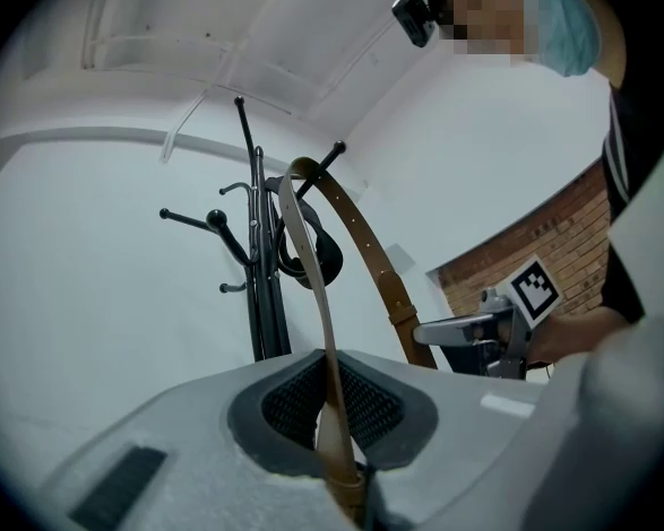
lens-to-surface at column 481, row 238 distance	0.84 metres.
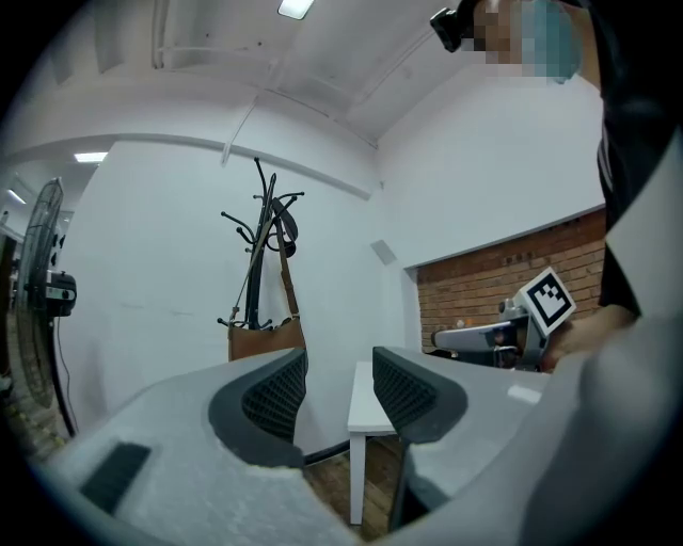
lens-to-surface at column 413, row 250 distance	1.24 metres.
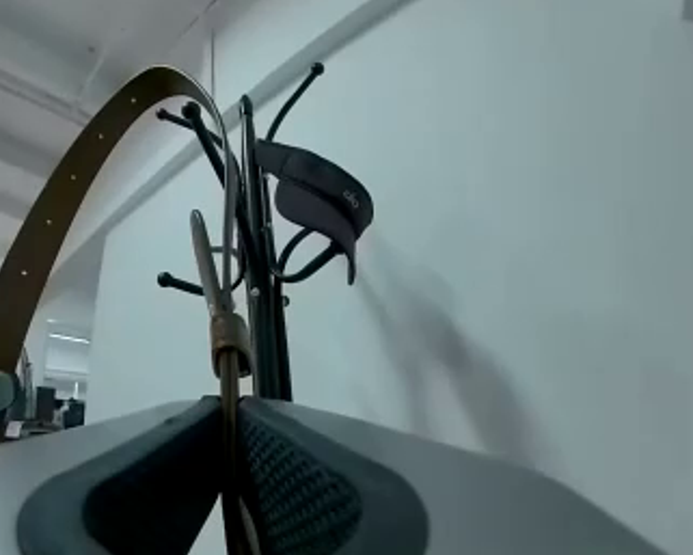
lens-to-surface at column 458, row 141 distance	0.65 metres.
